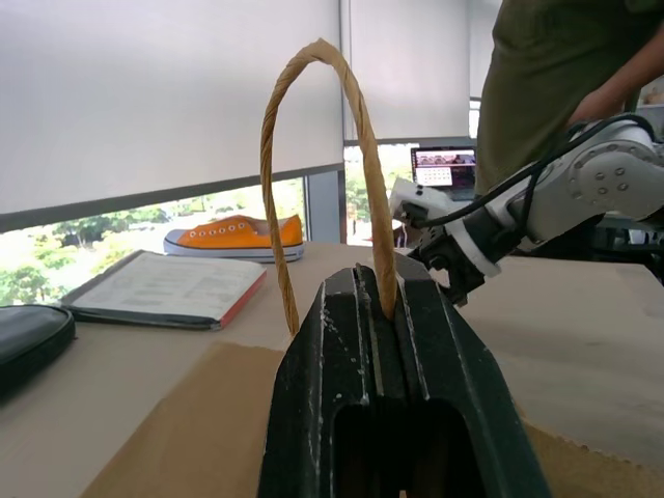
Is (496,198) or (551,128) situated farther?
(551,128)

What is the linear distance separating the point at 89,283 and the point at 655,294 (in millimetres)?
753

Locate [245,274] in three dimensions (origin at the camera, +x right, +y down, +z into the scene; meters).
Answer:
(-0.125, 0.034, 0.597)

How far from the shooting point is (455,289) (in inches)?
14.18

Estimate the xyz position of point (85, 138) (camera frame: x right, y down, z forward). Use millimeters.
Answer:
(-411, -188, 678)

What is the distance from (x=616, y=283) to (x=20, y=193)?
864 mm

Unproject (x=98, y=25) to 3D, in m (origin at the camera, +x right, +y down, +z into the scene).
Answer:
(-0.390, -0.378, 0.675)

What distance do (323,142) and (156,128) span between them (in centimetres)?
57.6

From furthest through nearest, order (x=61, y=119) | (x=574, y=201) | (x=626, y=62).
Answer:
(x=626, y=62) → (x=61, y=119) → (x=574, y=201)

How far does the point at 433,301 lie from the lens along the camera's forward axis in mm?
70

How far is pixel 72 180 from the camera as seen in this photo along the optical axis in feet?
2.181

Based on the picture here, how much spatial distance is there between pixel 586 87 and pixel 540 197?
2.461ft

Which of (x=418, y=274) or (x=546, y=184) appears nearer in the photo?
(x=418, y=274)

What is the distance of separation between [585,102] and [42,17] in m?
0.997

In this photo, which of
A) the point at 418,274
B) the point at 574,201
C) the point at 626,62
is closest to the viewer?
the point at 418,274

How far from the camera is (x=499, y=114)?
3.059 feet

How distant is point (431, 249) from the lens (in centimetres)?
35.5

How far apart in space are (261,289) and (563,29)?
0.836 m

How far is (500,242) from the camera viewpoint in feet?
1.101

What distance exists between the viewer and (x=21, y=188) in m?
0.602

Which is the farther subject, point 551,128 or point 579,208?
point 551,128

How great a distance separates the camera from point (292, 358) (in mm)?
65

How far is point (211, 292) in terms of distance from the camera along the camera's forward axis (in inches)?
21.59
